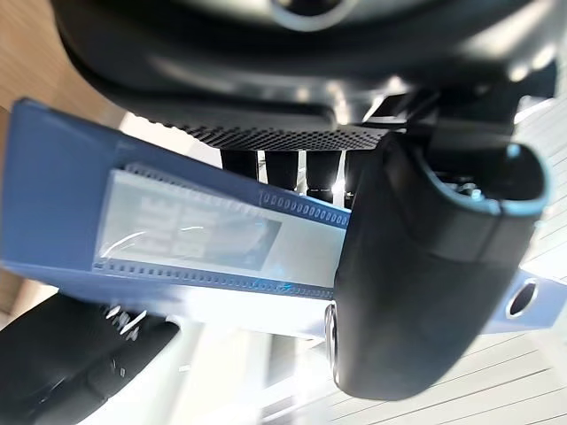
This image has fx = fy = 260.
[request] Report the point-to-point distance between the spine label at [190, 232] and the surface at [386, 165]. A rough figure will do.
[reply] 6 centimeters
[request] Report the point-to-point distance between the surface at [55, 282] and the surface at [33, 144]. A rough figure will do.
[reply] 4 centimeters
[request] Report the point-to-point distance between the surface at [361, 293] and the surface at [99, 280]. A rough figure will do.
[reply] 7 centimeters
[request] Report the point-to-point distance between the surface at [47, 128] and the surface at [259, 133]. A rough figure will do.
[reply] 5 centimeters
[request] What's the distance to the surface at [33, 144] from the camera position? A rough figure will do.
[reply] 6 centimeters
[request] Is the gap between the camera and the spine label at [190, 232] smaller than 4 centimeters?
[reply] no
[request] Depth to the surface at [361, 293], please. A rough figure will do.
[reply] 7 centimeters
